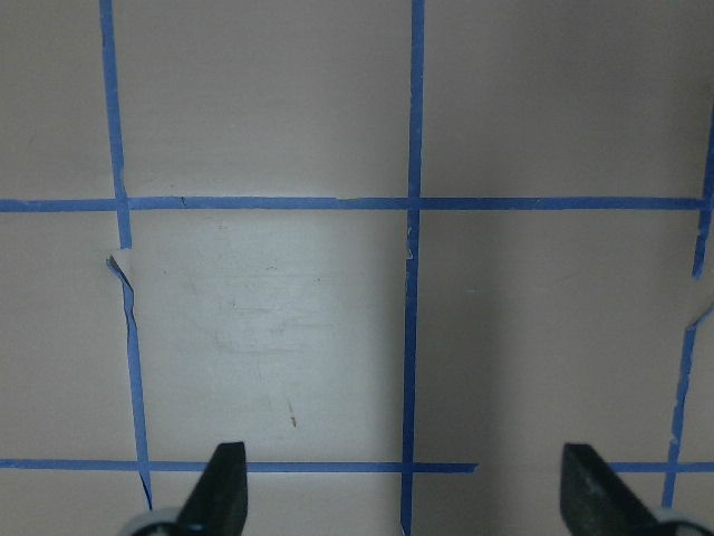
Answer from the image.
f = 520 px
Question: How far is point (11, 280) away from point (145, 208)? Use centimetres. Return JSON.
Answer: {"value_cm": 13.6}

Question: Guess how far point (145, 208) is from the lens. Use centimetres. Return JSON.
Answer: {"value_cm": 43.0}

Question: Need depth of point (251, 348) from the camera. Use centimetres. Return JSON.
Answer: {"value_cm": 45.4}

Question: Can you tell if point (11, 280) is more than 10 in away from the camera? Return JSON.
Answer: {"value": true}

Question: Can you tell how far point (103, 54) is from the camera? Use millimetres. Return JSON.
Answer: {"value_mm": 407}

